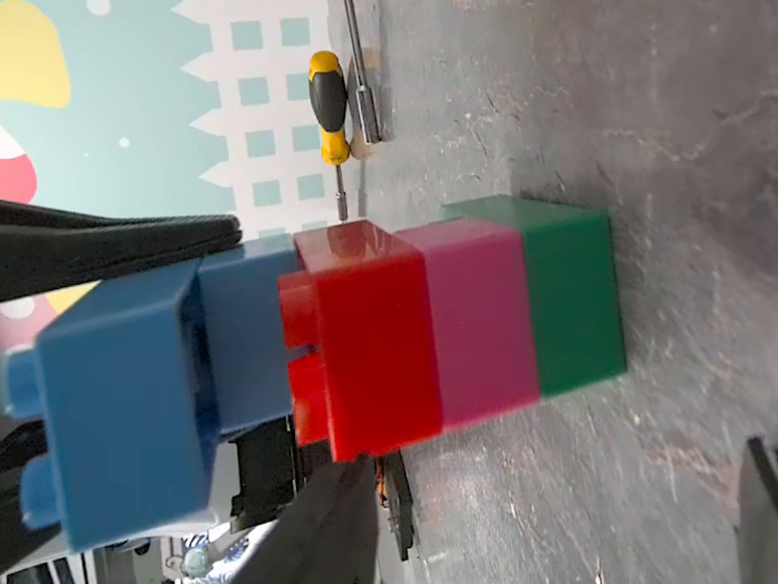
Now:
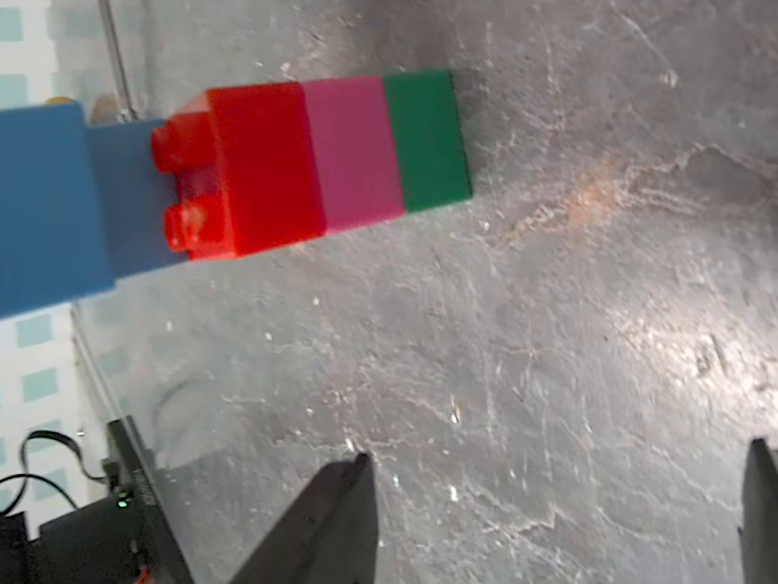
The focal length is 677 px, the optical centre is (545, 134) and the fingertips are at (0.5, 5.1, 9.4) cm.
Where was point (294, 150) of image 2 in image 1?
[409, 331]
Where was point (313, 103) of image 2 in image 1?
[434, 271]
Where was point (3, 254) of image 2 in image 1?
[90, 479]
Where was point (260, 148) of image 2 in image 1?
[367, 332]
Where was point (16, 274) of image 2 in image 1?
[102, 500]
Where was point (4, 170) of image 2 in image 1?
[93, 385]
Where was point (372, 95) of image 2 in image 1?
[508, 254]
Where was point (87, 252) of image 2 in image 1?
[171, 472]
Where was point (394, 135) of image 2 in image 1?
[531, 303]
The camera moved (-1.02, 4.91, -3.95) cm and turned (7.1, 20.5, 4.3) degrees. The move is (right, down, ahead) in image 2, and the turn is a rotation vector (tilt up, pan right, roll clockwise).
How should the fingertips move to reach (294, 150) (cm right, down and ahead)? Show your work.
Same point in image 1: (409, 331)
Lens distortion: small
With the camera's turn undone = (409, 331) rotated by (-7.1, -20.5, -4.3) degrees = (132, 488)
Disparity in y = 488 − 150 = 338 px
Pixels from centre = 488 − 134 = 354 px
Depth = (focal length × move down − pixels from centre × move ahead) / disparity = (677 × 4.91 − 354 × (-3.95)) / 338 = (3324.07 − (-1398.3)) / 338 = 4722.37 / 338 = 14.0 cm
Right of the camera = (x − centre x) × depth / focal length = (294 − 545) × 14.0 / 677 = -5.2 cm
Down from the camera = (y − centre y) × depth / focal length = (150 − 134) × 14.0 / 677 = 0.3 cm
From the fingertips = (right, down, depth) − fingertips = (-5.2, 0.3, 14.0) − (0.5, 5.1, 9.4) = (-5.7, -4.8, 4.6) cm
Would closing now pinch that exact spot? no
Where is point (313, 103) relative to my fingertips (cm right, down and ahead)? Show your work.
Same point in image 1: (434, 271)
Lens distortion: small
With the camera's turn undone = (434, 271) rotated by (-7.1, -20.5, -4.3) degrees = (164, 407)
Disparity in y = 407 − 103 = 304 px
Pixels from centre = 407 − 134 = 273 px
Depth = (focal length × move down − pixels from centre × move ahead) / disparity = (677 × 4.91 − 273 × (-3.95)) / 304 = (3324.07 − (-1078.35)) / 304 = 4402.42 / 304 = 14.5 cm
Right of the camera = (x − centre x) × depth / focal length = (313 − 545) × 14.5 / 677 = -5.0 cm
Down from the camera = (y − centre y) × depth / focal length = (103 − 134) × 14.5 / 677 = -0.7 cm
From the fingertips = (right, down, depth) − fingertips = (-5.0, -0.7, 14.5) − (0.5, 5.1, 9.4) = (-5.5, -5.8, 5.1) cm
Would closing now pinch that exact spot? no
